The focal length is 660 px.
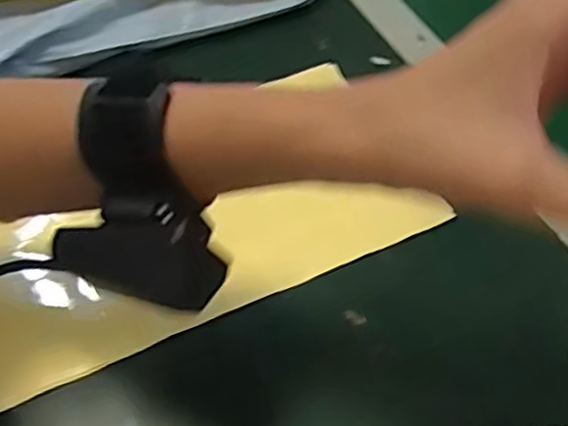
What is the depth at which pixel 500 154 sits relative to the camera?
0.197 metres

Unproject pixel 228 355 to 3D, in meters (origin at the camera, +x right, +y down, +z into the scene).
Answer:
(-0.030, 0.079, 0.367)

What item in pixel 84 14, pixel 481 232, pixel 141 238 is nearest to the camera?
pixel 141 238

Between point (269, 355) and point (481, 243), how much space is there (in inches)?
5.81

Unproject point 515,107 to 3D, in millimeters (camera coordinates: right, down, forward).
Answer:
(71, -33, 201)

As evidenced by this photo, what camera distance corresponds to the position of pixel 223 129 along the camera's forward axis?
248 mm

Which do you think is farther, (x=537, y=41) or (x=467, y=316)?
(x=467, y=316)

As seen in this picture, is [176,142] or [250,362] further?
[250,362]

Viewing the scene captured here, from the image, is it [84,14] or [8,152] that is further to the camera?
[84,14]

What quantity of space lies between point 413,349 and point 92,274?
0.570 feet

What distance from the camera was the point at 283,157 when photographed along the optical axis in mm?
249

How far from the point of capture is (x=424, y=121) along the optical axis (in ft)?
0.689

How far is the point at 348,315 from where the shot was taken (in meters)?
0.376

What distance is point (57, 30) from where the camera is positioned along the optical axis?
50.6cm

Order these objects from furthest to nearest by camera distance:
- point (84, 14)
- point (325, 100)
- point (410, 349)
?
point (84, 14) → point (410, 349) → point (325, 100)

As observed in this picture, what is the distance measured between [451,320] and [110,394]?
0.189 meters

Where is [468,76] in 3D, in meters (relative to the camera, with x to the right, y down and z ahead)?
(0.057, -0.042, 0.204)

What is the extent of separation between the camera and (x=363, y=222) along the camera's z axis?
40.8cm

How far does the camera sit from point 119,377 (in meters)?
0.359

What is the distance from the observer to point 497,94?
20.1 cm

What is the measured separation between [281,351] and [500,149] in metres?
0.206

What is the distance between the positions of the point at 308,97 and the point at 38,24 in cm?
33.0

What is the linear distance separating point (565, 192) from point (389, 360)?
7.46 inches
